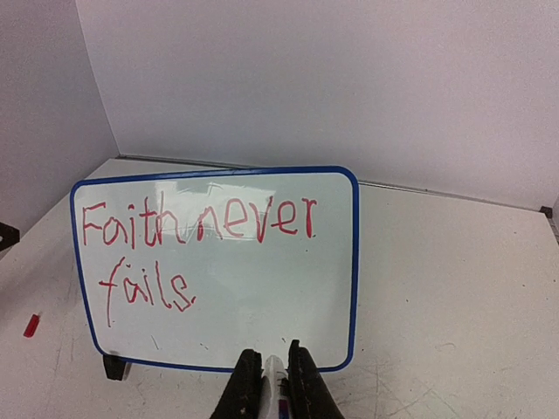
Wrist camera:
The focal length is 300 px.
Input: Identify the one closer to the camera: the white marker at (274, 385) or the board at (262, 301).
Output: the white marker
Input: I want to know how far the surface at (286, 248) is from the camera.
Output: 10.7 in
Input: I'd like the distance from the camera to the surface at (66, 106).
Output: 24.1 in
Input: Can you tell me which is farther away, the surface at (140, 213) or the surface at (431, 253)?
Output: the surface at (431, 253)
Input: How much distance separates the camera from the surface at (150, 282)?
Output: 11.1 in
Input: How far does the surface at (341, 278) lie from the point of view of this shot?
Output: 10.7 in
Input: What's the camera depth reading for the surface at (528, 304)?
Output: 12.2 in
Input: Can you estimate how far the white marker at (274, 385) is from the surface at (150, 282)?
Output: 9.5 in
